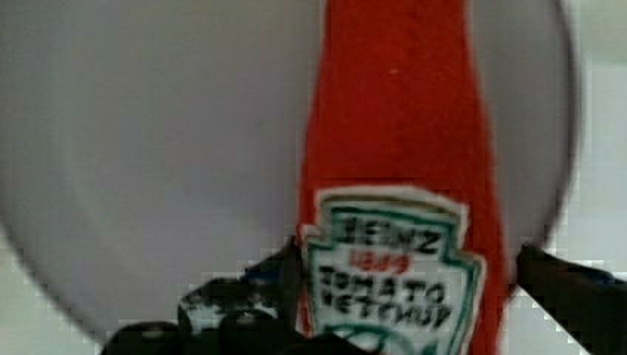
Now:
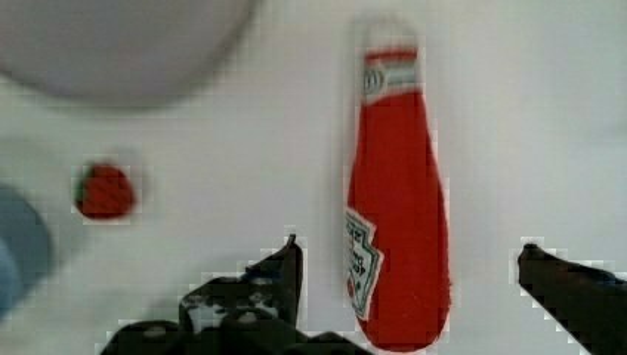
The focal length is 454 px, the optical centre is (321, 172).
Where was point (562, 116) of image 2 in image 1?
out of view
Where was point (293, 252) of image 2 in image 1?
on the gripper
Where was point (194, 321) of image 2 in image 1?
on the gripper
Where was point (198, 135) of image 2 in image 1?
out of view
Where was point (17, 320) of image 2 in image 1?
out of view
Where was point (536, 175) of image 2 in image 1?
out of view
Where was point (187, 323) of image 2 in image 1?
on the gripper
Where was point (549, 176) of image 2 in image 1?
out of view
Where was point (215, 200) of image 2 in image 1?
out of view
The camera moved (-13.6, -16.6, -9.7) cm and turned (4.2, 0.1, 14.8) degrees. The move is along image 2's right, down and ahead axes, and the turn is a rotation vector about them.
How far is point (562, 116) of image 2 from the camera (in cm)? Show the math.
Same point in image 1: out of view, so can't triangulate
Estimated depth ≈ 30.9 cm
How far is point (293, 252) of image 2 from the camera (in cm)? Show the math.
Same point in image 1: it moves with the camera, so can't triangulate
Estimated depth ≈ 14.3 cm
